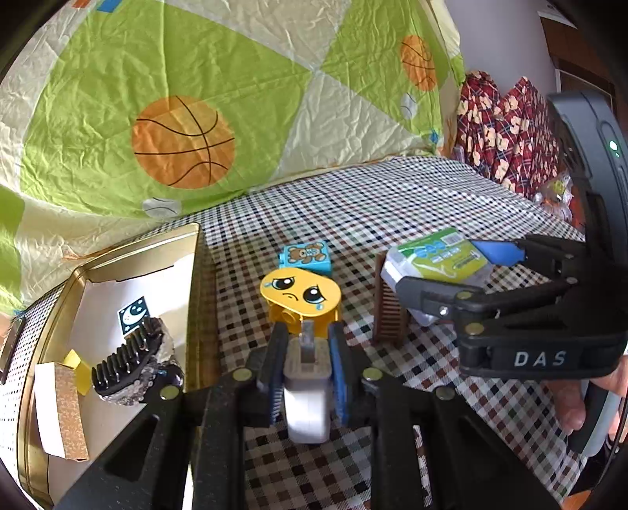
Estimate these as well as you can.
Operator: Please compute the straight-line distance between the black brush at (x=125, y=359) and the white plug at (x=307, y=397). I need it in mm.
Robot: 115 mm.
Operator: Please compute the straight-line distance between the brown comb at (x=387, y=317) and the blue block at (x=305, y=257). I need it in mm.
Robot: 82 mm.
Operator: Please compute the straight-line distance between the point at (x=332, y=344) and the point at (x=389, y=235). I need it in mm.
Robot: 198 mm.
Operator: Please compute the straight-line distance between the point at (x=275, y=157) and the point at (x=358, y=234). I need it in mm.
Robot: 207 mm.
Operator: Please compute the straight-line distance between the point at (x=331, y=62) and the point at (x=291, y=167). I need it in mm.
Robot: 219 mm.
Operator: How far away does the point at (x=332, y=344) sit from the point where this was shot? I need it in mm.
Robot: 100 mm.
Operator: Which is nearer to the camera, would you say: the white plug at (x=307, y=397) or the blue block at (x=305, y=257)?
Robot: The white plug.
